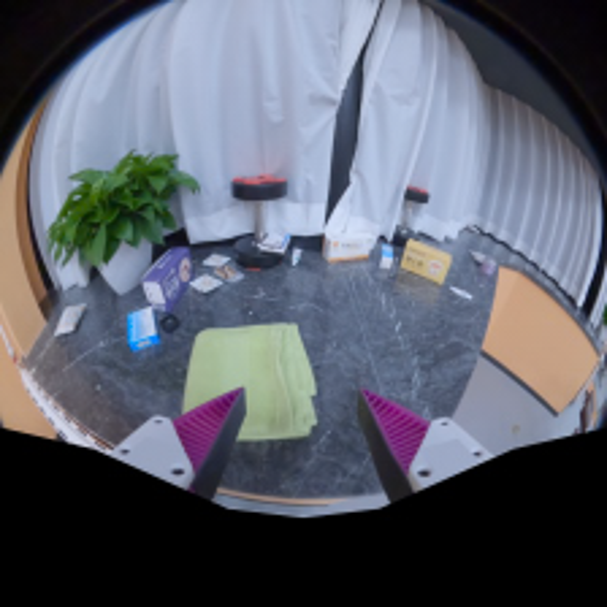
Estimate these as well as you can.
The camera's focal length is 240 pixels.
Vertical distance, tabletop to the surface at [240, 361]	4 centimeters
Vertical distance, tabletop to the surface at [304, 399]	3 centimeters
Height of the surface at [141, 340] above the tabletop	2 centimeters
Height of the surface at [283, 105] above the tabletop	49 centimeters
